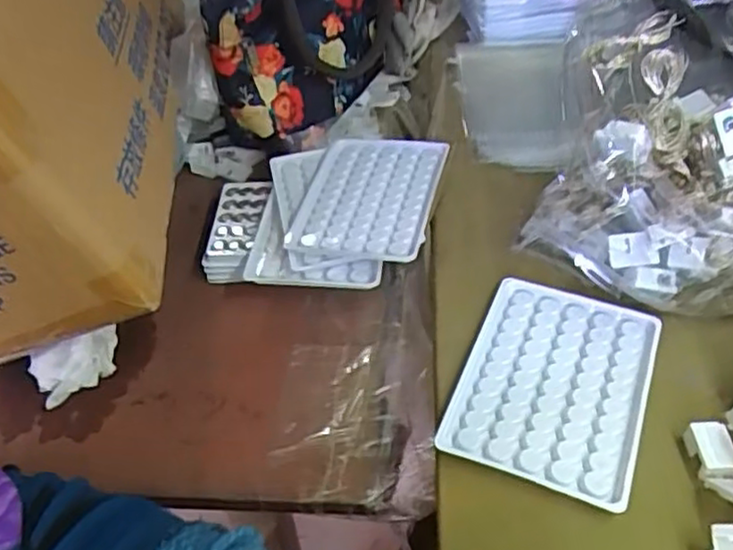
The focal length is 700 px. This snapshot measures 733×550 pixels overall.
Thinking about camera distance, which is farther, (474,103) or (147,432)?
(474,103)

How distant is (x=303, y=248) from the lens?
48.2 cm

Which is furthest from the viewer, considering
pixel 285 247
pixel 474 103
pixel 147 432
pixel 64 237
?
pixel 474 103

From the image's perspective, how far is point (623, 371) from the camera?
38.2 centimetres

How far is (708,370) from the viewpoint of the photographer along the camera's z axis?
1.260ft

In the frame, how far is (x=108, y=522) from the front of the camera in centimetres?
32.1

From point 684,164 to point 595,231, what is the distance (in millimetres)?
60

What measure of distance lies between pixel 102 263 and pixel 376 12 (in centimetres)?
38.5

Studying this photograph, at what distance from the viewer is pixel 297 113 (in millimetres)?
585

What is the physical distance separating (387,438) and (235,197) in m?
0.24

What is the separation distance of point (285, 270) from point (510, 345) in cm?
16.3

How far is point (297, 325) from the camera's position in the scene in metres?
0.48

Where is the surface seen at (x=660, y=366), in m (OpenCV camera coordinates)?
(0.161, 0.050, 0.385)

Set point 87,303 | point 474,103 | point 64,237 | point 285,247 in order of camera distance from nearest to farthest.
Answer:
1. point 64,237
2. point 87,303
3. point 285,247
4. point 474,103

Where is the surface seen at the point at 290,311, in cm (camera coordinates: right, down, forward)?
(-5.3, 2.5, 48.9)

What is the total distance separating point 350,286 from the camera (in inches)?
18.56

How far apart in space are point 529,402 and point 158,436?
223 mm

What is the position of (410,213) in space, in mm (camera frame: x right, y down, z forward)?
(31, -43, 491)

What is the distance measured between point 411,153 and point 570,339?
0.662 ft

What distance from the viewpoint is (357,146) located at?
1.793 ft

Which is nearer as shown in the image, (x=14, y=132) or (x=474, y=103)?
(x=14, y=132)

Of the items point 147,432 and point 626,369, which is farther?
point 147,432

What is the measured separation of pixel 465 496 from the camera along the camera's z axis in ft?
1.15
